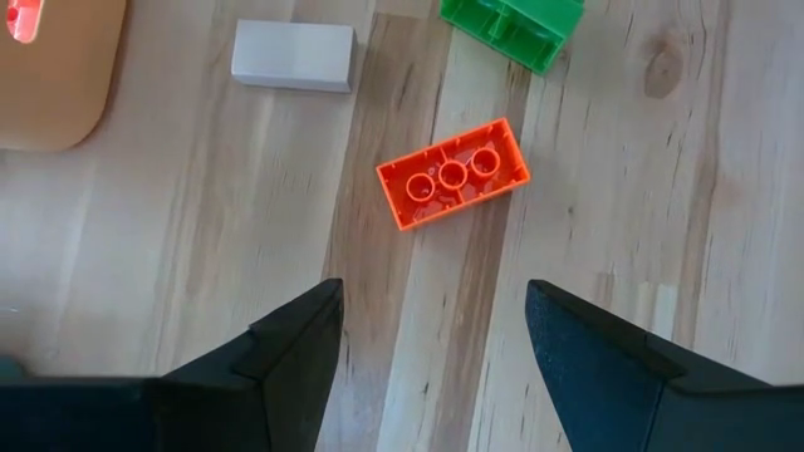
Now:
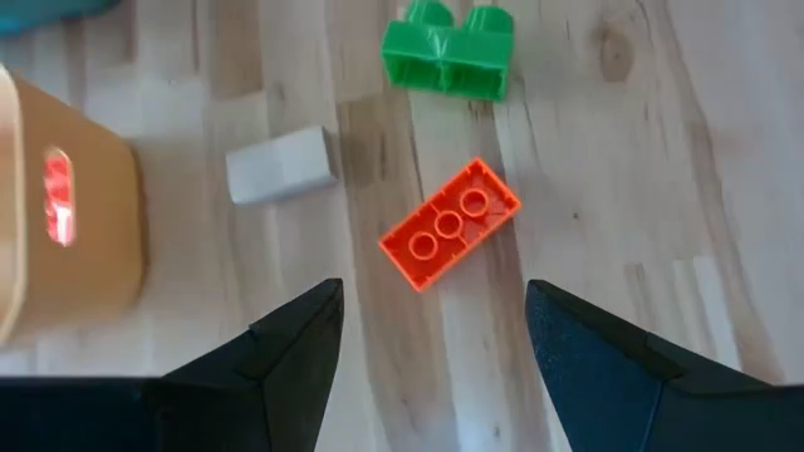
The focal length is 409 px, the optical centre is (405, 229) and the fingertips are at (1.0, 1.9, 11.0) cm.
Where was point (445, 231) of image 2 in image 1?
[446, 180]
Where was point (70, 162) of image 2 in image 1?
out of view
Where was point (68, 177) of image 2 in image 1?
out of view
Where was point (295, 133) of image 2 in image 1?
[322, 26]
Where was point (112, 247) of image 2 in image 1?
[76, 71]
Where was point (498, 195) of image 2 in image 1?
[508, 163]
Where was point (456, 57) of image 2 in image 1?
[520, 7]
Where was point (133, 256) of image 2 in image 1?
[99, 93]
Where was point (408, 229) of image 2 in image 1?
[410, 165]
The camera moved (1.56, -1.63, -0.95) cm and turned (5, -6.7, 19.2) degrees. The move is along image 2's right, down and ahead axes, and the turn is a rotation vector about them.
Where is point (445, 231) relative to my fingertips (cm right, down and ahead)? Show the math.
Same point in image 1: (446, 180)
Lens distortion: small
Without the rotation = (446, 180) rotated by (-5, 6.7, -19.2) degrees = (481, 196)
Disparity in x = 481 − 445 = 36 px
Pixels from centre = 481 − 405 = 76 px
Depth = (focal length × move right − pixels from centre × move ahead) / disparity = (409 × 1.56 − 76 × (-0.95)) / 36 = (638.04 − (-72.2)) / 36 = 710.24 / 36 = 19.7 cm
Right of the camera = (x − centre x) × depth / focal length = (445 − 405) × 19.7 / 409 = 1.9 cm
Down from the camera = (y − centre y) × depth / focal length = (231 − 229) × 19.7 / 409 = 0.1 cm
From the fingertips = (right, down, depth) − fingertips = (1.9, 0.1, 19.7) − (1.0, 1.9, 11.0) = (0.9, -1.8, 8.7) cm
Between the fingers? no
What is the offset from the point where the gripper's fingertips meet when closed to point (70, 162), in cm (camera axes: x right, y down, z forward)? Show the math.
Same point in image 1: out of view, so can't triangulate
Depth by eye ≈ 20.4 cm
Right of the camera ≈ -16.9 cm
Down from the camera ≈ -3.4 cm
From the fingertips = (right, down, depth) − fingertips = (-16.9, -3.4, 20.4) − (1.0, 1.9, 11.0) = (-17.9, -5.3, 9.4) cm
Between the fingers? no
